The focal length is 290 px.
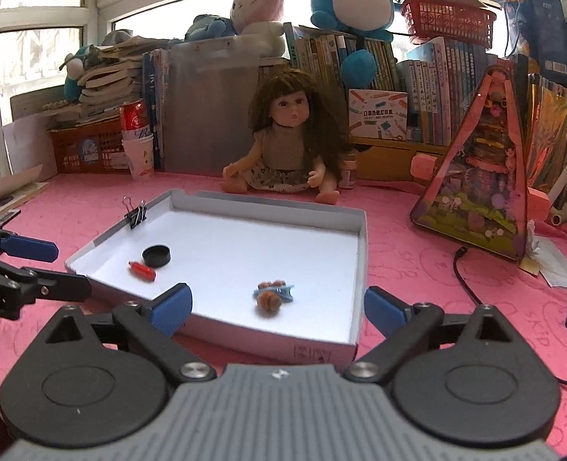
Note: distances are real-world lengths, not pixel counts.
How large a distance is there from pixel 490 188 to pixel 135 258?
46.9 centimetres

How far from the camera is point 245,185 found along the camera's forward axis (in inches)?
20.39

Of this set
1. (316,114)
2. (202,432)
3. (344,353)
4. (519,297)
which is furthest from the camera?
(316,114)

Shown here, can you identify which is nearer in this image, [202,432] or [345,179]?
[202,432]

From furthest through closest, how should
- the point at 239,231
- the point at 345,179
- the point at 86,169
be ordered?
the point at 86,169
the point at 345,179
the point at 239,231

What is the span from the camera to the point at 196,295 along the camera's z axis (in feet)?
0.91

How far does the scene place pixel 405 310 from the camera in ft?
0.30

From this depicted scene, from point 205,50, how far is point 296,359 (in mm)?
624

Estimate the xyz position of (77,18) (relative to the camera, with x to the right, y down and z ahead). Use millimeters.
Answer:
(-722, -730, 598)

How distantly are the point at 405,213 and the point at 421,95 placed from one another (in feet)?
0.81

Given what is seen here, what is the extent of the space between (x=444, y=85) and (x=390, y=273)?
422mm

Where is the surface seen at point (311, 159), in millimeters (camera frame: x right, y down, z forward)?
(48, -123, 492)

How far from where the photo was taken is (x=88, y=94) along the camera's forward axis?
1.859ft

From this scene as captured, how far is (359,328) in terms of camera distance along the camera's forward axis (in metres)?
0.20

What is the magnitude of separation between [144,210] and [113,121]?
1.274ft

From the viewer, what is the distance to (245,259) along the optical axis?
0.33 metres

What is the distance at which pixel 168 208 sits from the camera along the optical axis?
43.7 cm

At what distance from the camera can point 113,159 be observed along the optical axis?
65.0 centimetres

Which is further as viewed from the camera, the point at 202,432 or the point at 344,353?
the point at 344,353

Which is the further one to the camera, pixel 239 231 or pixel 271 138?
pixel 271 138

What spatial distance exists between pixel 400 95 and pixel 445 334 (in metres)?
0.53

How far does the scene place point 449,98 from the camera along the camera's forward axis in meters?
0.47

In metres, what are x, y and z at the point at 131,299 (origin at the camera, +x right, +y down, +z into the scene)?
(-0.134, 0.062, 0.225)
